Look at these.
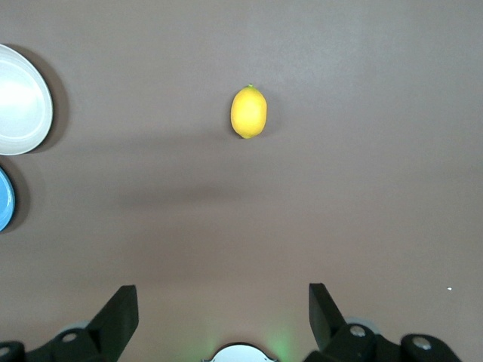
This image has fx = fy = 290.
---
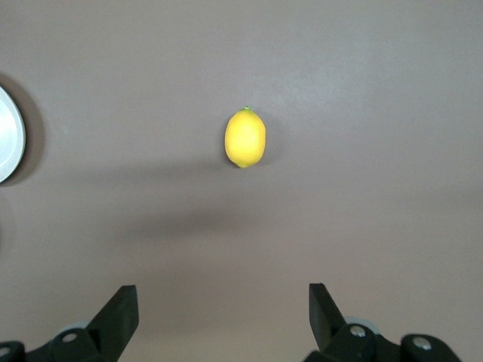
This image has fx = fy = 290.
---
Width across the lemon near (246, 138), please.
6.2 cm

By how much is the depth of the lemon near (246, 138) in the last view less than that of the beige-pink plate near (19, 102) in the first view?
11.2 cm

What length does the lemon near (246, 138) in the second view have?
9.1 cm

